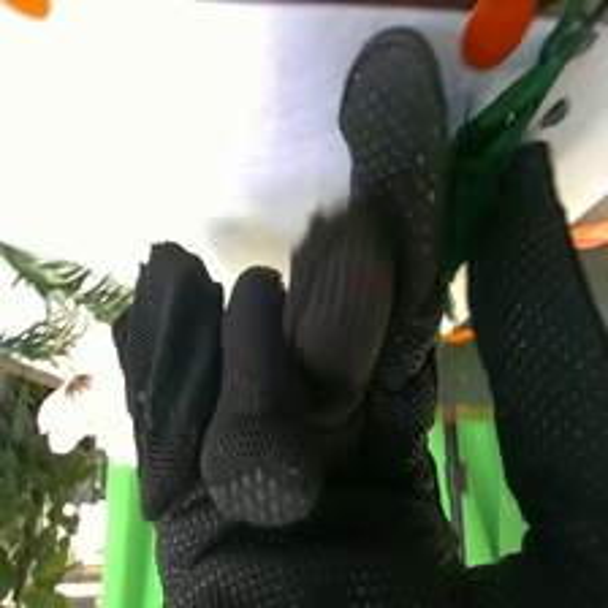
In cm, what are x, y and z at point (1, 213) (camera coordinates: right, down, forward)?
(-10.0, -1.6, 10.0)

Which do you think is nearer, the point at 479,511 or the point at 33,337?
the point at 33,337

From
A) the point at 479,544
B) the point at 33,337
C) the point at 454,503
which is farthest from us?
the point at 479,544

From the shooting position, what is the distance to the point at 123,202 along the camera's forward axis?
9.7 cm

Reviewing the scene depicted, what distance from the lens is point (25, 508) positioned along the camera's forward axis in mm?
2332

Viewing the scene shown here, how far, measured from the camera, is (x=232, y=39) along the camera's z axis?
6.3cm

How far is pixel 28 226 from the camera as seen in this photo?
105mm

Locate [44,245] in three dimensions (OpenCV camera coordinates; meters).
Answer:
(-0.097, -0.012, 0.112)

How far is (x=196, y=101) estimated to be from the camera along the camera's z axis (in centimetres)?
7.3

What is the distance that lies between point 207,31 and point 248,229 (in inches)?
1.89

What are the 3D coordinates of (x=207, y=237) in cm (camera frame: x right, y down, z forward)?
(-3.6, -1.3, 11.0)

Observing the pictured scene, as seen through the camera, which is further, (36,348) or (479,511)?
(479,511)

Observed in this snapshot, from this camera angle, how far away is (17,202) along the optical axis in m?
0.097

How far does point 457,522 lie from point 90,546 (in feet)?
12.488

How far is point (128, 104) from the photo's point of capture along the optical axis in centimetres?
7.3

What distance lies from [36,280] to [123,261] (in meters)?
0.031

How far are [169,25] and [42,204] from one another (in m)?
0.070

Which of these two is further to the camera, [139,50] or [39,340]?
[39,340]

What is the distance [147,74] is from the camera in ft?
0.223

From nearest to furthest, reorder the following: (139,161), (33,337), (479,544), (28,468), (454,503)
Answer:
1. (139,161)
2. (33,337)
3. (454,503)
4. (479,544)
5. (28,468)

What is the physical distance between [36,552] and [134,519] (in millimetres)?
1893

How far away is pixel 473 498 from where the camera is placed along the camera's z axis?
1.234 m
